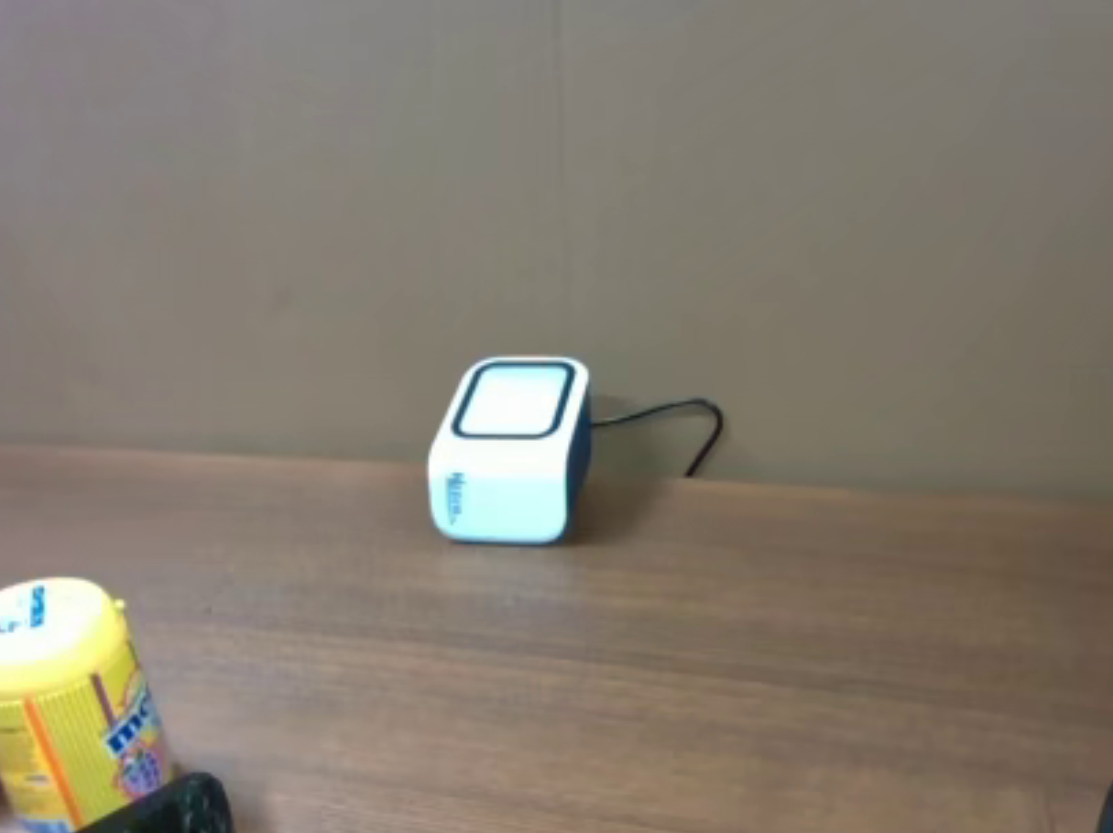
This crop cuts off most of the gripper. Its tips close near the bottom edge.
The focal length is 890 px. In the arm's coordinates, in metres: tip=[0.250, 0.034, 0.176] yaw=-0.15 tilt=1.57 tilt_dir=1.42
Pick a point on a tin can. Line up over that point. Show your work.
Tin can: at (34, 650)
Going straight down, the gripper lands: below the image
Gap right in the image ≈ -0.230 m
Gap up in the image ≈ 0.189 m
Image right, in the arm's axes = (cos(yaw), sin(yaw)) = (cos(-0.15), sin(-0.15)) = (0.989, -0.149)
Image up, in the arm's axes = (-sin(yaw), cos(yaw)) = (0.149, 0.989)
Move = gap right · image right + gap up · image up = -0.230 · (0.989, -0.149) + 0.189 · (0.149, 0.989) = (-0.199, 0.221) m
New position = tip + move = (0.250, 0.034) + (-0.199, 0.221) = (0.051, 0.255) m
Distance to move = √((-0.199)² + 0.221²) = 0.297 m
Lined up before moving (within 0.02 m)? 0.297 ≥ 0.02, so no
